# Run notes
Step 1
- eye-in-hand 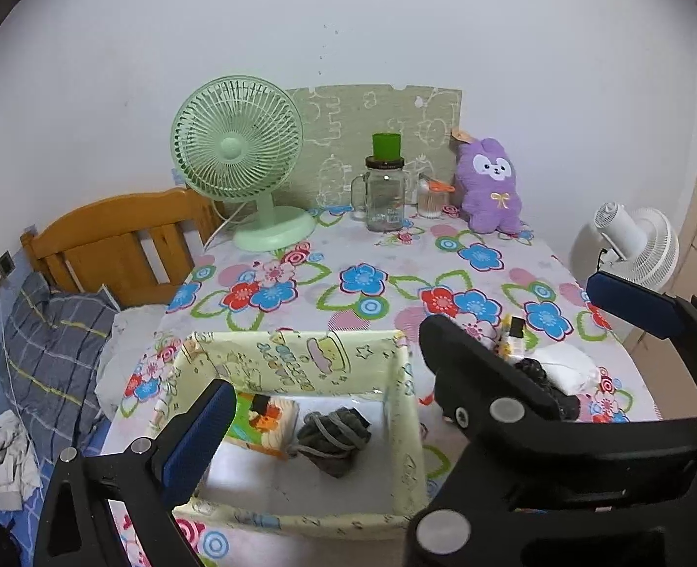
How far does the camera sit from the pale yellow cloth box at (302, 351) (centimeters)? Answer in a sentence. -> Its depth is about 24.9 centimetres.
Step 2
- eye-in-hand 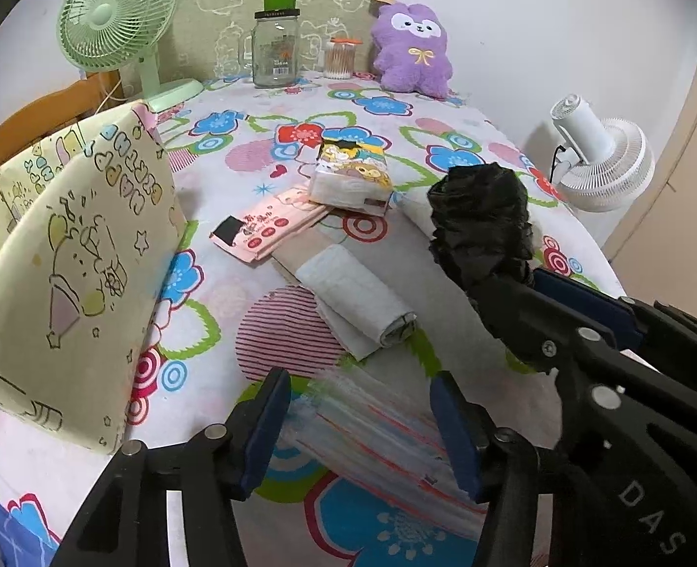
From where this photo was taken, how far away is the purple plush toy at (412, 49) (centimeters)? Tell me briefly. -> About 37.6 centimetres.
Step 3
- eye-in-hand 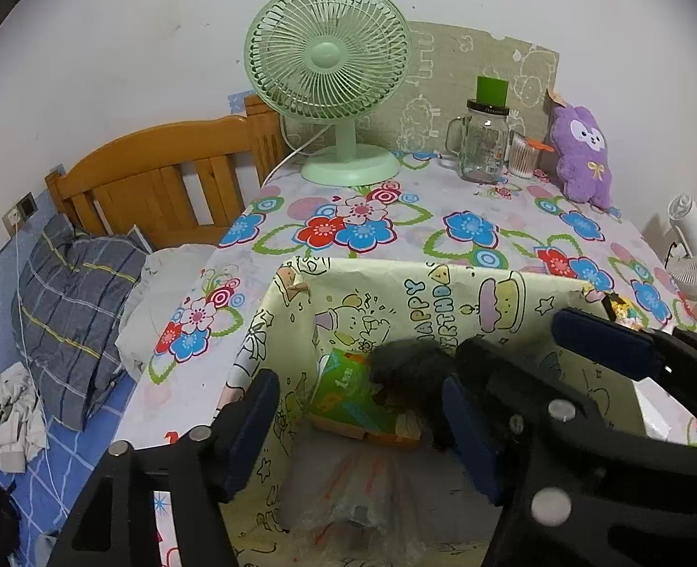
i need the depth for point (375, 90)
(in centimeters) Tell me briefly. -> 33.9 centimetres.
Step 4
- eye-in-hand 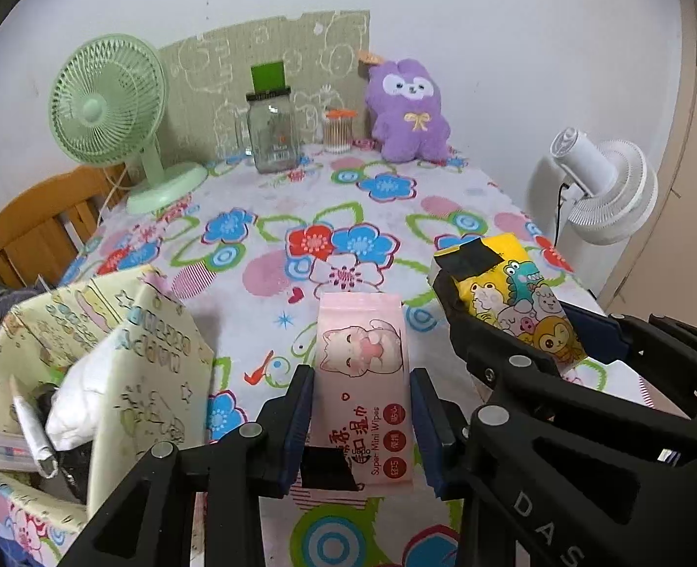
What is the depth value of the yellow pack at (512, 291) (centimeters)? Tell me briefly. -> Somewhere near 11.7 centimetres.
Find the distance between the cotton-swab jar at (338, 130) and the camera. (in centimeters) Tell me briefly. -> Roughly 48.4 centimetres from the viewpoint.
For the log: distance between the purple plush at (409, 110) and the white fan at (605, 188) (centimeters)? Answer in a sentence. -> My estimate is 47.5 centimetres.
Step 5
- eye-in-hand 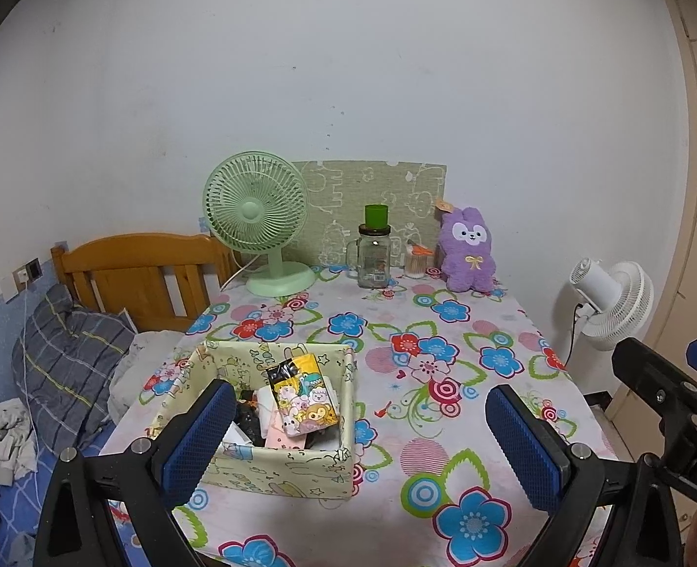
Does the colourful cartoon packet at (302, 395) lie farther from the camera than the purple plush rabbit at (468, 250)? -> nope
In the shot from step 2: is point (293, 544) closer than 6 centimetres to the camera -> nope
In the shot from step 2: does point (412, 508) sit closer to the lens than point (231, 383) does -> yep
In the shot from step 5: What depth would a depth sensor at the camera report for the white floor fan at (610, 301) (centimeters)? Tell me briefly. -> Roughly 60.3 centimetres from the viewpoint.
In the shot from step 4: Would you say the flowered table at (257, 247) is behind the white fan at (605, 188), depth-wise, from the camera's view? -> nope
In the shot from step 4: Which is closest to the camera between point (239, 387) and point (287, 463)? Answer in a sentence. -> Point (287, 463) is in front.
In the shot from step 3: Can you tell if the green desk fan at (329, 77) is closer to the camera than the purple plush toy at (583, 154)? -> yep
